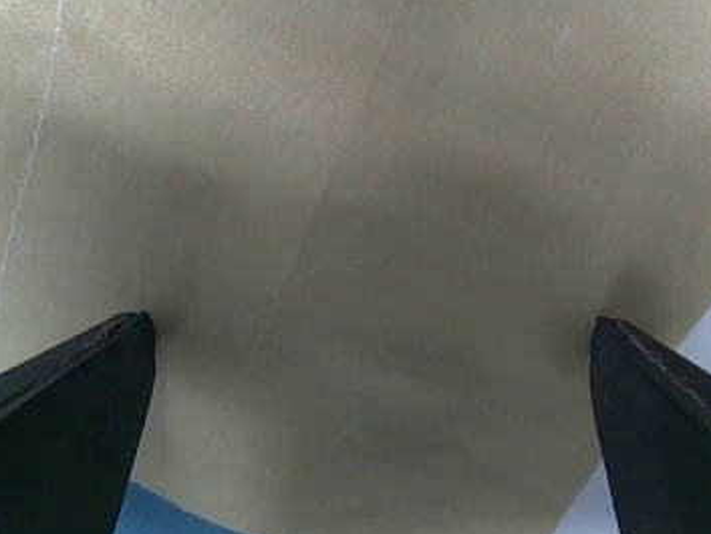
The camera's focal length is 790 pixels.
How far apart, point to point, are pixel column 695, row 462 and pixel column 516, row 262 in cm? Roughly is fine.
5 cm.
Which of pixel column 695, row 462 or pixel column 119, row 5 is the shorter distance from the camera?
Pixel column 695, row 462.
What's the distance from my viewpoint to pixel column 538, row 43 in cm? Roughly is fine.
13 cm.
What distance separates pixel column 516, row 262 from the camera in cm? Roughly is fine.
14 cm.
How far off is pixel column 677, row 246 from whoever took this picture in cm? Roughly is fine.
14 cm.
